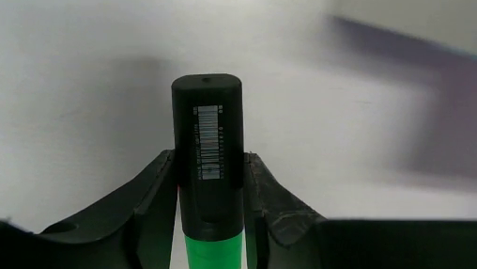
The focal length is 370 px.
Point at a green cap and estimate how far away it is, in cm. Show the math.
Pixel: (215, 261)
Endpoints: (188, 259), (240, 256)
Span in pixels = sqrt((240 - 188)^2 + (259 - 256)^2) = 52 px
Real span: about 2.3 cm
Depth = focal length * real span / span in pixels = 370 * 2.3 / 52 = 16.4 cm
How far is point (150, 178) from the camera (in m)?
0.11
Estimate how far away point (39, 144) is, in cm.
19.7
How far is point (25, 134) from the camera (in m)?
0.19
